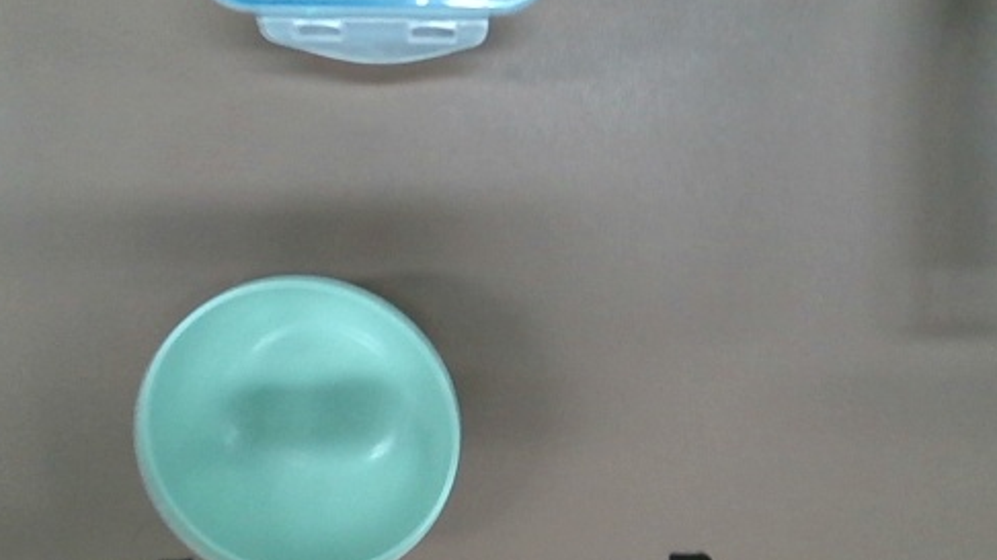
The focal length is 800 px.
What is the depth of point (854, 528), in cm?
38.7
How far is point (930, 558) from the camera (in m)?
0.39
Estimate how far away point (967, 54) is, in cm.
34.9
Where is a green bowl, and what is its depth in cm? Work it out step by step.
Pixel: (298, 411)
Opposite edges: (136, 432), (458, 432)
Size in the image = 458 - 136 = 322 px
Physical size ≈ 13.7 cm
Distance from the camera = focal length * physical size / size in the image = 800 * 13.7 / 322 = 34.0 cm
